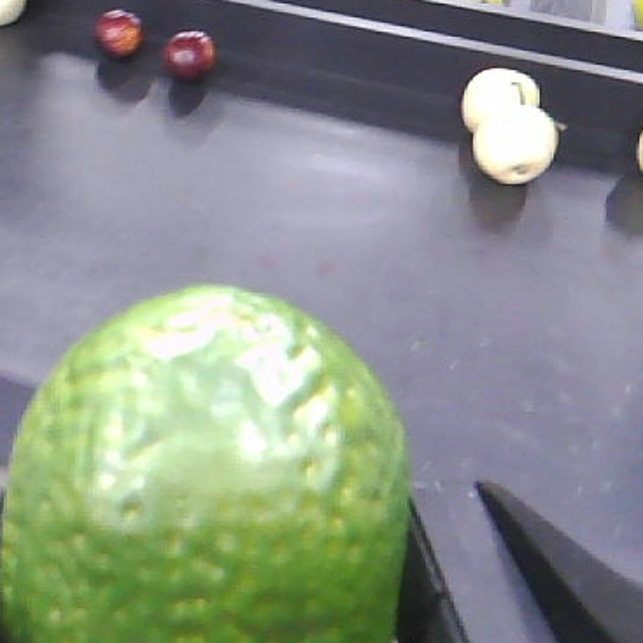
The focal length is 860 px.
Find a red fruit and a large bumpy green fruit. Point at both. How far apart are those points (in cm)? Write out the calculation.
Red fruit: at (190, 53), depth ≈ 105.9 cm
Large bumpy green fruit: at (209, 500), depth ≈ 9.7 cm
Offset in the image plane ≈ 34.0 cm
Depth offset = 105.9 - 9.7 = 96.2 cm
Total distance = √(offset in the image plane² + depth offset²) = √(34.0² + 96.2²) = 102.0 cm
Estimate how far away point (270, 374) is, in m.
0.107
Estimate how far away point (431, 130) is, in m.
1.039
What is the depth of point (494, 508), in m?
0.114
